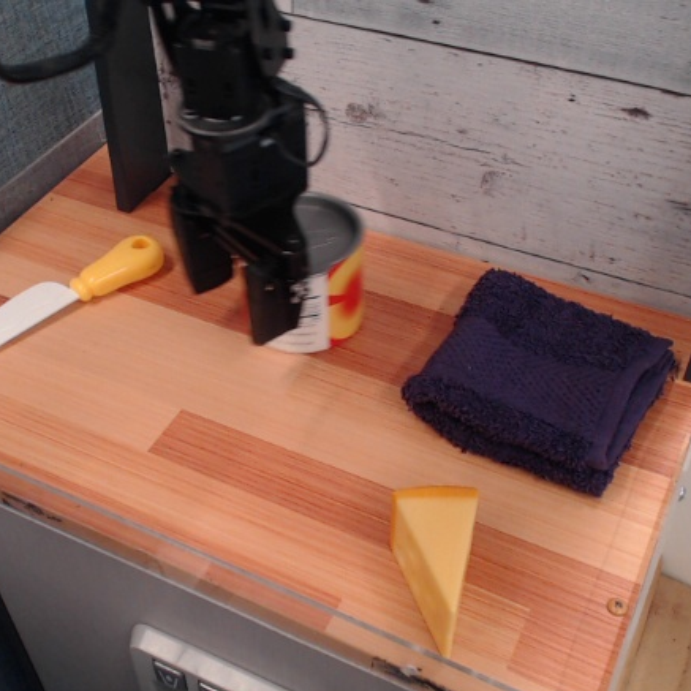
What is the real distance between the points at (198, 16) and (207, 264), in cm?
13.2
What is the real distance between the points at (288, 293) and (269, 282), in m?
0.010
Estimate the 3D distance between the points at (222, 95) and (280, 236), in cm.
6.3
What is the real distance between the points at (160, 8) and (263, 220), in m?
0.097
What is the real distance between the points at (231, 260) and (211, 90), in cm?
12.0
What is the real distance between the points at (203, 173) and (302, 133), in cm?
4.8
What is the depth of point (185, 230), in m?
0.469
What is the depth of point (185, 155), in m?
0.468
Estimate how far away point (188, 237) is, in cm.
47.3
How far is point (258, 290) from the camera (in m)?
0.431
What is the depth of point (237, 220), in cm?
42.6
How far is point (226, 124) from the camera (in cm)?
39.8
